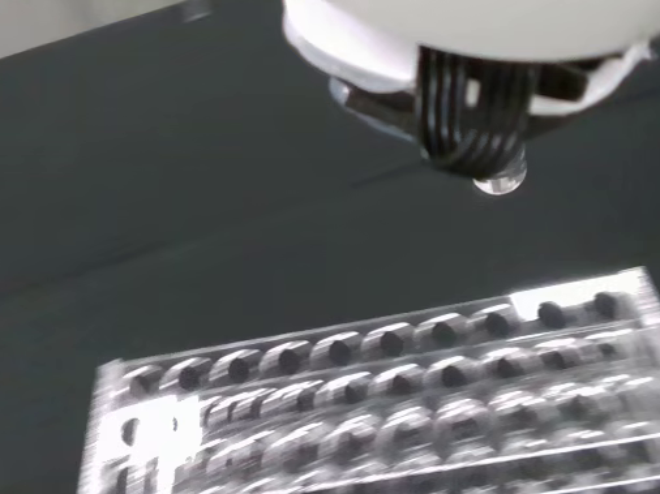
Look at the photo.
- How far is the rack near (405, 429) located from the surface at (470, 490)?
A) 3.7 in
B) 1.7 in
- B
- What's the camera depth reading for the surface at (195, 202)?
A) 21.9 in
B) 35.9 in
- A
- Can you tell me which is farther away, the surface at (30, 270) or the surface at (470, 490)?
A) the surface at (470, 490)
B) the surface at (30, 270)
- B
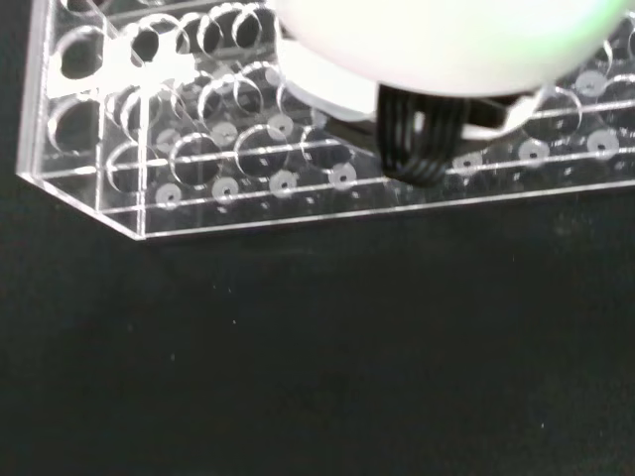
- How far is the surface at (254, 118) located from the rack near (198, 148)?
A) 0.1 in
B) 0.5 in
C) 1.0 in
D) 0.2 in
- C
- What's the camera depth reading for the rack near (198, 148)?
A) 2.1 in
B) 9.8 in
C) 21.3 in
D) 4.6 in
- B
